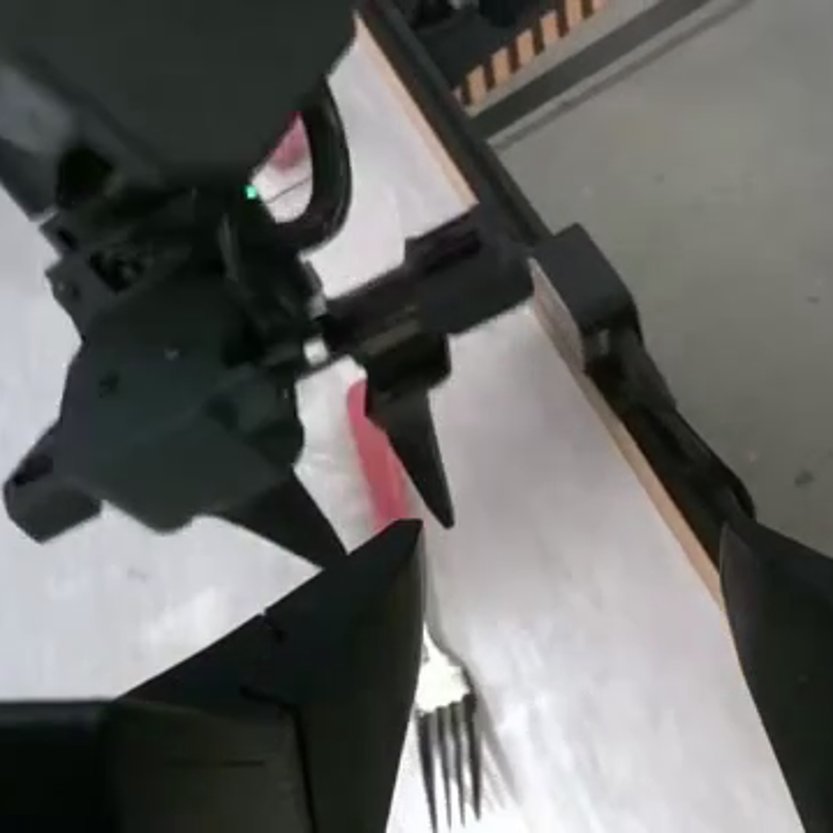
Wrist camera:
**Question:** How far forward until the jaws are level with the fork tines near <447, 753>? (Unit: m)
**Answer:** approximately 0.128 m

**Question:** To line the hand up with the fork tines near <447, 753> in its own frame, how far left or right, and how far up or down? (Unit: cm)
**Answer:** left: 3.2 cm / down: 16.0 cm

